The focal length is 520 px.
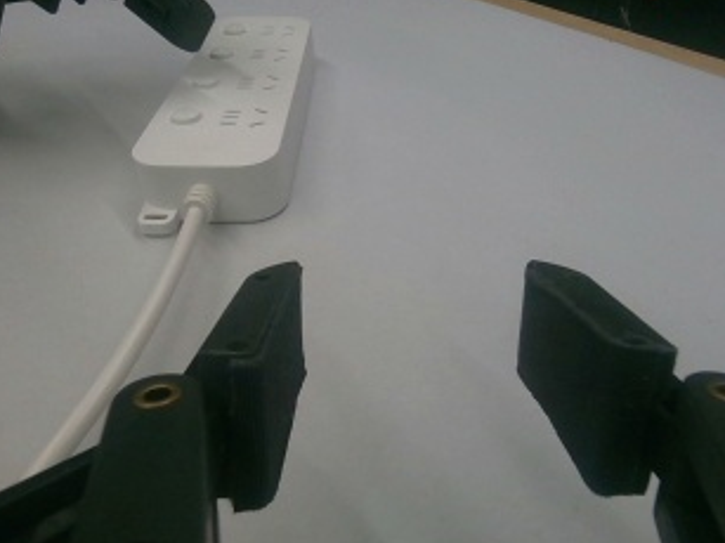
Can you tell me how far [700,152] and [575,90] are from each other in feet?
0.311

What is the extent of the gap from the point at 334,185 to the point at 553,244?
11.0 centimetres

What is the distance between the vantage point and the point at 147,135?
0.238 m

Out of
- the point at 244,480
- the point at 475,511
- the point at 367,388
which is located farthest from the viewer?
the point at 367,388

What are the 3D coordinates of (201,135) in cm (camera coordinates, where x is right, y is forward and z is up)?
(-7.5, 23.8, 6.3)

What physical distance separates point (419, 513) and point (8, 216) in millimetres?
225

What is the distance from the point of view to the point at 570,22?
473 millimetres

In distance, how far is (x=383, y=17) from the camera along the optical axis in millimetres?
468

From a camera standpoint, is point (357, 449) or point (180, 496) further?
point (357, 449)

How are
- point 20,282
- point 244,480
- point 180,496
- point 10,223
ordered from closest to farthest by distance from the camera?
1. point 180,496
2. point 244,480
3. point 20,282
4. point 10,223

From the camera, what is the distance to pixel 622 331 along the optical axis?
78 millimetres

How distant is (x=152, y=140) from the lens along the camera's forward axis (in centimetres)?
23.4

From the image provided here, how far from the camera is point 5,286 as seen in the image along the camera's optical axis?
20.4 centimetres

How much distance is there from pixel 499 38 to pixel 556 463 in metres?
0.382

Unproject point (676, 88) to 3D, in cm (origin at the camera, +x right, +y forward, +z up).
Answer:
(22.5, 36.6, 13.1)

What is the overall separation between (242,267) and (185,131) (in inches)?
3.02

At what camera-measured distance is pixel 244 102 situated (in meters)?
0.264

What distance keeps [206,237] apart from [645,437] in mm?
194

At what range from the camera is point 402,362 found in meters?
0.182

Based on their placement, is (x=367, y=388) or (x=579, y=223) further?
(x=579, y=223)

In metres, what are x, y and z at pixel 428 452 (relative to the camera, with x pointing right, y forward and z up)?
(0.020, 0.157, -0.055)

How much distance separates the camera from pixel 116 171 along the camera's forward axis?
10.53 inches

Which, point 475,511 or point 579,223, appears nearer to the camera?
point 475,511
